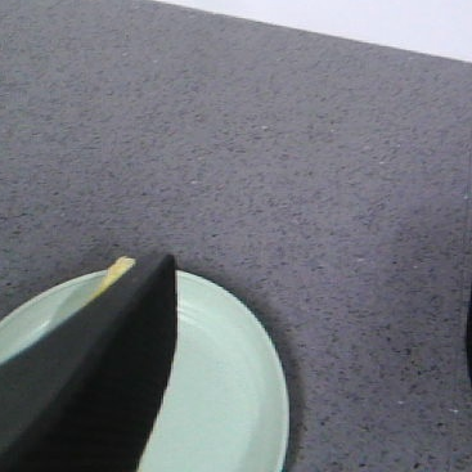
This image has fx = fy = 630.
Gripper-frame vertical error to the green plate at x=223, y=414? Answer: 0.205 m down
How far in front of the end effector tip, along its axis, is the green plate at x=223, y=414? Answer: 0.185 m
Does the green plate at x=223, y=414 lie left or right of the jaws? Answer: left
